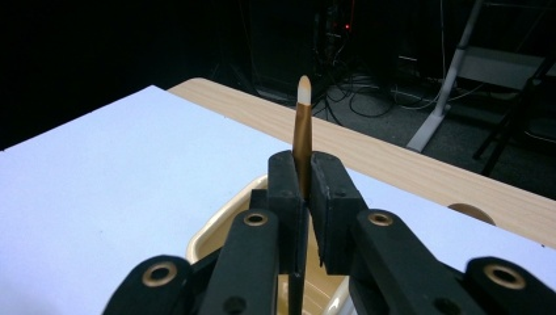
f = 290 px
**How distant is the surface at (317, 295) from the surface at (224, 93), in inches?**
Roughly 16.4in in a straight line.

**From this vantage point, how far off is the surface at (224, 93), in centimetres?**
About 54.7cm from the camera.

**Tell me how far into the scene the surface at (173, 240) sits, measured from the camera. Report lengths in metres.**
Somewhere near 0.278m.

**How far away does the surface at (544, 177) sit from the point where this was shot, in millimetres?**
The camera is 1146mm from the surface at (544, 177).

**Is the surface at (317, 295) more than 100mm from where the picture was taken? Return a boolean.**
True

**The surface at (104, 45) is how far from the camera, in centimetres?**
100.7cm, roughly.

